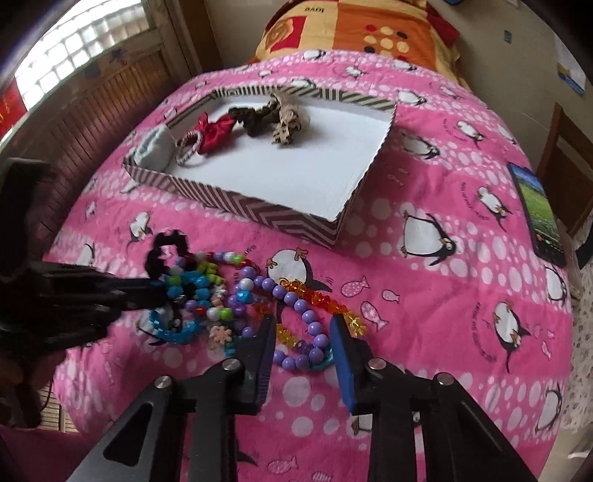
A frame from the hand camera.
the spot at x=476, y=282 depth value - 14.8cm
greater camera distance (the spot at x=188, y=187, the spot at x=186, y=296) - The spot at x=188, y=187
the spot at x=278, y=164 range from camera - 22.8cm
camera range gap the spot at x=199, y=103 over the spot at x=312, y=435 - 19.2cm
